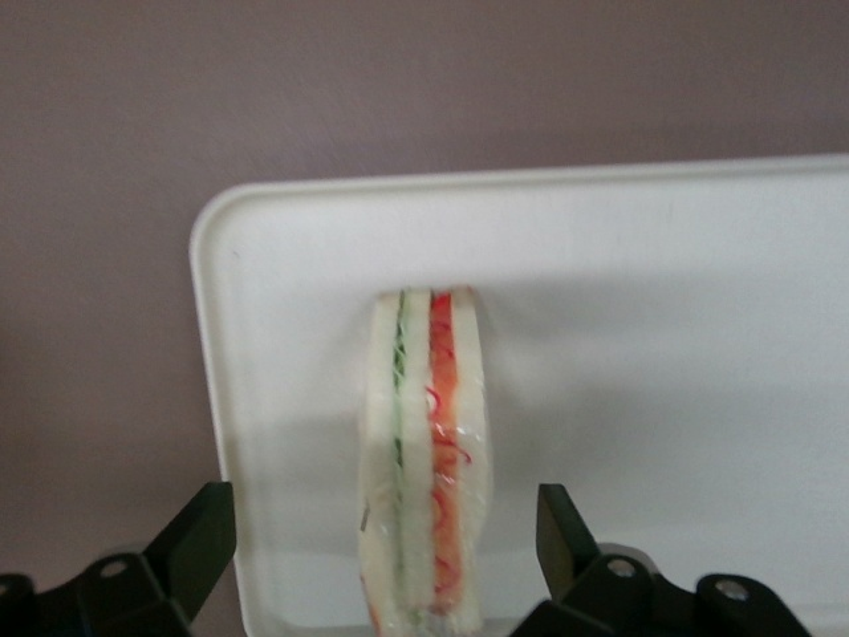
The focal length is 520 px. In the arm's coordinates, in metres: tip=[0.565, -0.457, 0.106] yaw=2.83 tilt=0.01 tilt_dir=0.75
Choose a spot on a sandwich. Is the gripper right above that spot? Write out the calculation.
Sandwich: at (425, 459)
Where the gripper would land: (396, 448)
Offset right in the picture ≈ 0.011 m
Offset up in the picture ≈ -0.004 m
Picture right, in the arm's axes = (cos(yaw), sin(yaw)) = (cos(2.83), sin(2.83)) = (-0.952, 0.307)
Picture up, in the arm's axes = (-sin(yaw), cos(yaw)) = (-0.307, -0.952)
Move = offset right × picture right + offset up × picture up = 0.011 × (-0.952, 0.307) + (-0.004) × (-0.307, -0.952) = (-0.009, 0.007) m
New position = tip + move = (0.565, -0.457) + (-0.009, 0.007) = (0.556, -0.450) m
Length of the move = √((-0.009)² + 0.007²) = 0.011 m
Lined up (within 0.02 m)? 0.011 < 0.02, so yes
